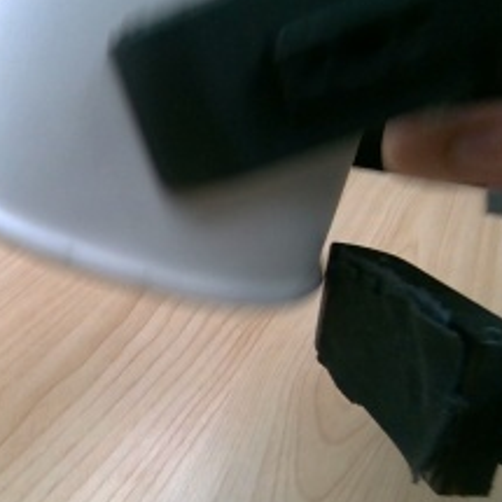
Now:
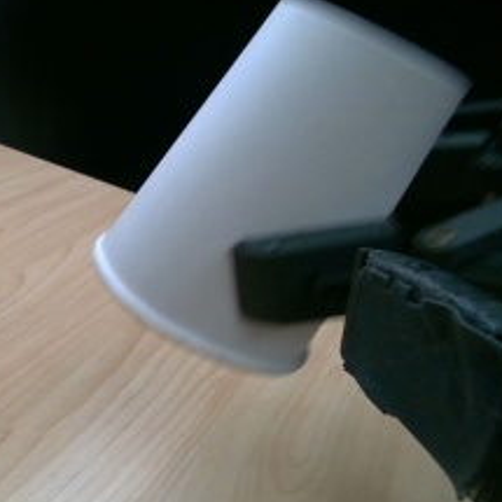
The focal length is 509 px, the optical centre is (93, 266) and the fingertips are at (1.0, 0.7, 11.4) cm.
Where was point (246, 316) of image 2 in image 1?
[172, 185]
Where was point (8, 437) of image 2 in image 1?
out of view
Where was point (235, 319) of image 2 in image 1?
[168, 202]
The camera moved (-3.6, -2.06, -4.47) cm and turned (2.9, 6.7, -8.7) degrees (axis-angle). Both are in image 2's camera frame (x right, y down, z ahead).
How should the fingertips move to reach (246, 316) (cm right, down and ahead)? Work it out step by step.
Match in image 1: (172, 185)
Lens distortion: small
Without the rotation = (172, 185) rotated by (-2.9, -6.7, 8.7) degrees = (121, 220)
Disparity in x = 121 − 246 = -125 px
Pixels from centre = 121 − 93 = 28 px
Depth = (focal length × move right − pixels from centre × move ahead) / disparity = (509 × (-3.6) − 28 × (-4.47)) / (-125) = (-1832.4 − (-125.16)) / (-125) = -1707.24 / (-125) = 13.7 cm
Right of the camera = (x − centre x) × depth / focal length = (246 − 93) × 13.7 / 509 = 4.1 cm
Down from the camera = (y − centre y) × depth / focal length = (316 − 266) × 13.7 / 509 = 1.3 cm
From the fingertips = (right, down, depth) − fingertips = (4.1, 1.3, 13.7) − (1.0, 0.7, 11.4) = (3.1, 0.6, 2.3) cm
Between the fingers? no
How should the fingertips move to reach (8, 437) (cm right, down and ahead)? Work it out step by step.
Match in image 1: out of view, so can't triangulate
Depth by eye ≈ 26.0 cm
Right of the camera = (x − centre x) × depth / focal length = (8 − 93) × 26.0 / 509 = -4.3 cm
Down from the camera = (y − centre y) × depth / focal length = (437 − 266) × 26.0 / 509 = 8.7 cm
From the fingertips = (right, down, depth) − fingertips = (-4.3, 8.7, 26.0) − (1.0, 0.7, 11.4) = (-5.3, 8.0, 14.6) cm
Between the fingers? no
